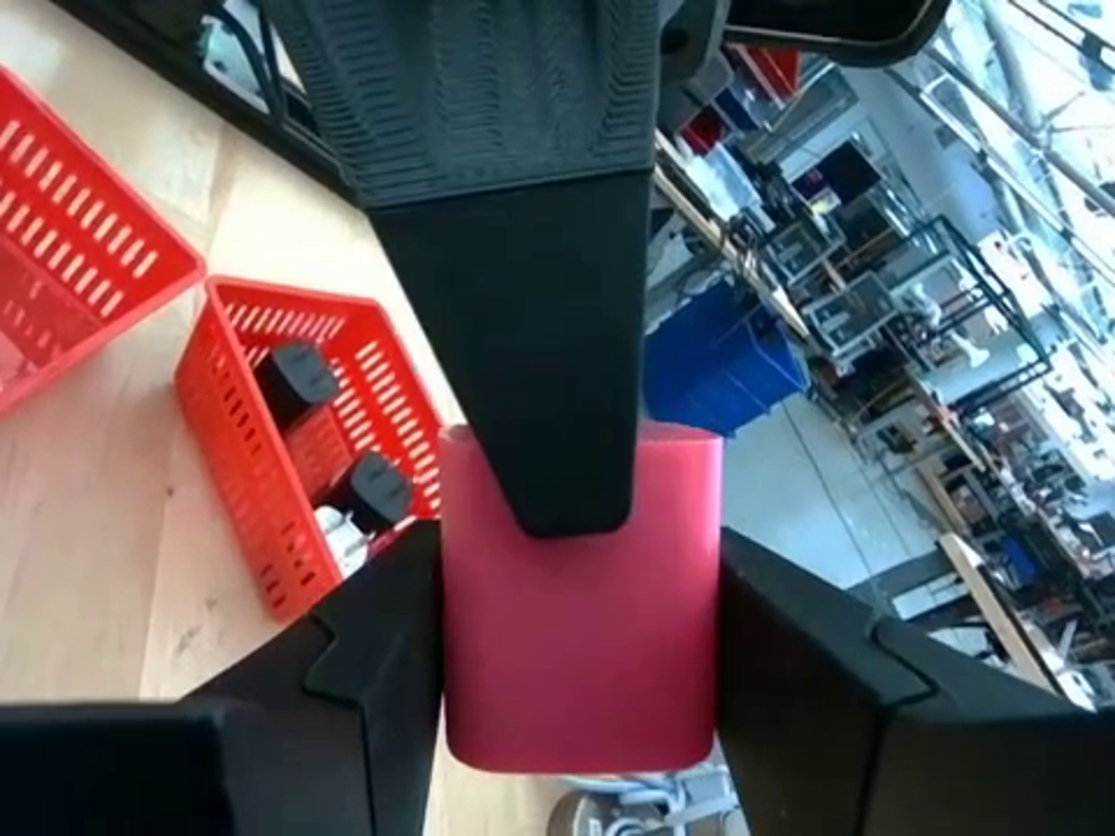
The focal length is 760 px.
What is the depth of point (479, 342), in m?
0.077
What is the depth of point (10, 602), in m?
0.243
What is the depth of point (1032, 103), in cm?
420.7
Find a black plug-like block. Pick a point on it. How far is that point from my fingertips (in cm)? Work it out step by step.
Where the fingertips would meet: at (563, 551), depth ≈ 10.9 cm
Black plug-like block: at (293, 375), depth ≈ 34.1 cm
Forward = object depth - fingertip depth = 34.1 - 10.9 = 23.2 cm
Right of the fingertips ≈ -10.0 cm
Down from the fingertips ≈ -4.0 cm
Total distance = √(forward² + right² + down²) = √(23.2² + (-10.0)² + (-4.0)²) = 25.6 cm
